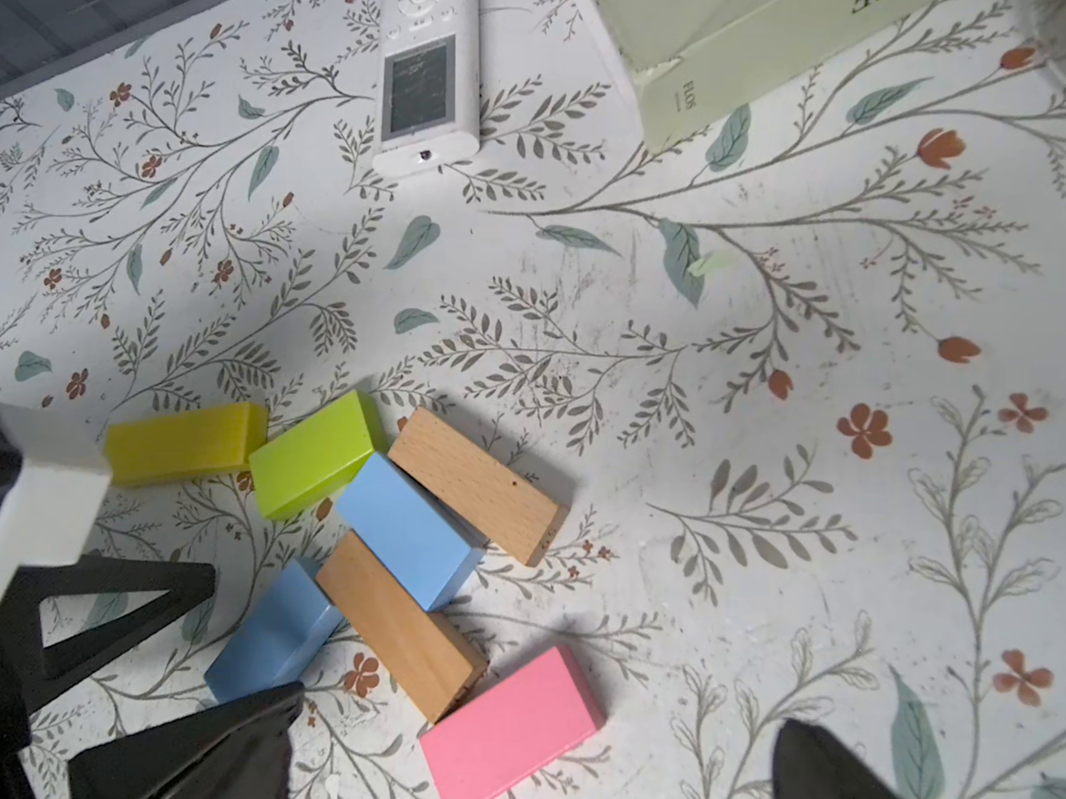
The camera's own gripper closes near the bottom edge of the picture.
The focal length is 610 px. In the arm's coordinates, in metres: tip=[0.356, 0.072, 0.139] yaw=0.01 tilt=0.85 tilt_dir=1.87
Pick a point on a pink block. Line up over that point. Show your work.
Pink block: at (510, 728)
Where the gripper would land: (658, 695)
Error right in the picture ≈ -0.049 m
Error up in the picture ≈ -0.011 m
Picture right, in the arm's axes = (cos(yaw), sin(yaw)) = (cos(0.01), sin(0.01)) = (1.000, 0.010)
Picture up, in the arm's axes = (-sin(yaw), cos(yaw)) = (-0.010, 1.000)
Move = error right * picture right + error up * picture up = -0.049 * (1.000, 0.010) + (-0.011) * (-0.010, 1.000) = (-0.049, -0.011) m
Goal = tip + move = (0.356, 0.072) + (-0.049, -0.011) = (0.307, 0.061) m
Distance to move = sqrt((-0.049)^2 + (-0.011)^2) = 0.050 m
Lined up before the move (within 0.02 m)? 0.050 >= 0.02, so no
